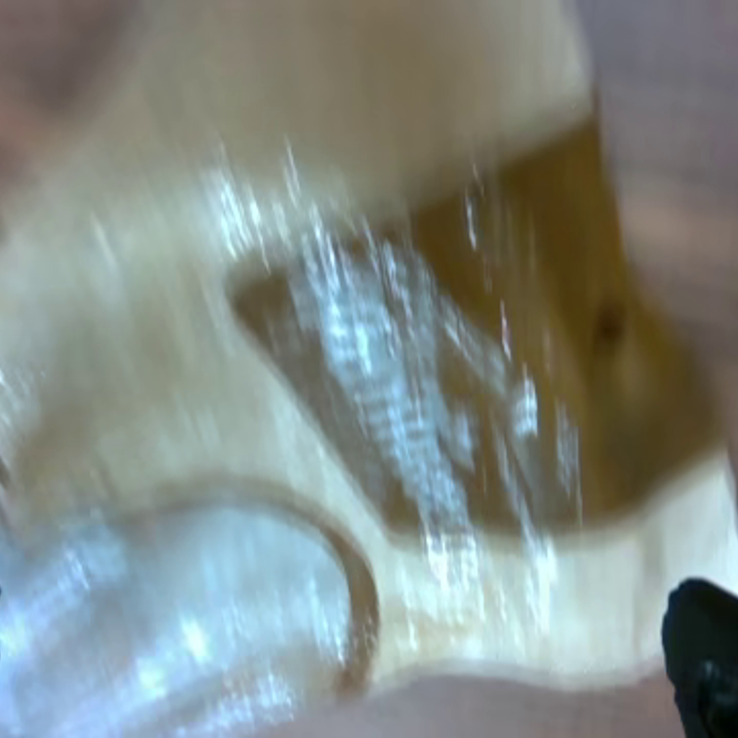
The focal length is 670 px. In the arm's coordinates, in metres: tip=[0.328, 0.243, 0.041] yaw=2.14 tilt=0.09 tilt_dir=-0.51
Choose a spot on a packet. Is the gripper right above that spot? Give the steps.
Packet: at (374, 390)
Where the gripper would land: (365, 436)
Error right in the image ≈ 0.002 m
Error up in the image ≈ 0.011 m
Image right, in the arm's axes = (cos(yaw), sin(yaw)) = (cos(2.14), sin(2.14)) = (-0.539, 0.842)
Image up, in the arm's axes = (-sin(yaw), cos(yaw)) = (-0.842, -0.539)
Move = error right × image right + error up × image up = 0.002 × (-0.539, 0.842) + 0.011 × (-0.842, -0.539) = (-0.010, -0.004) m
Goal = tip + move = (0.328, 0.243) + (-0.010, -0.004) = (0.318, 0.239) m
Distance to move = √((-0.010)² + (-0.004)²) = 0.011 m
Lined up (within 0.02 m)? 0.011 < 0.02, so yes
